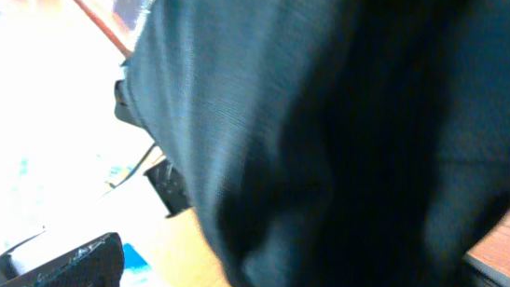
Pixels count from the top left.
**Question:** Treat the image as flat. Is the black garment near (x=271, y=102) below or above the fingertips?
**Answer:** above

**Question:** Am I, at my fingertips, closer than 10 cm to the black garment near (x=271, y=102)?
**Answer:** yep

